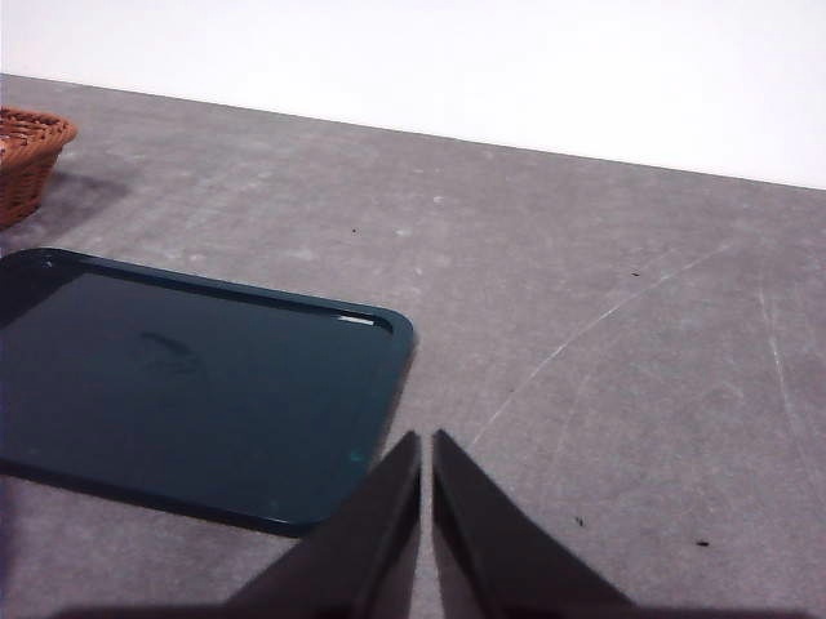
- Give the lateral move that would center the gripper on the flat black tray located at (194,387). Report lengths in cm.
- left by 11.8 cm
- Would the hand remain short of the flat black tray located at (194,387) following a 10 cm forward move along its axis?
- yes
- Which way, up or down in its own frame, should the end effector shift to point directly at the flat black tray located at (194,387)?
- down
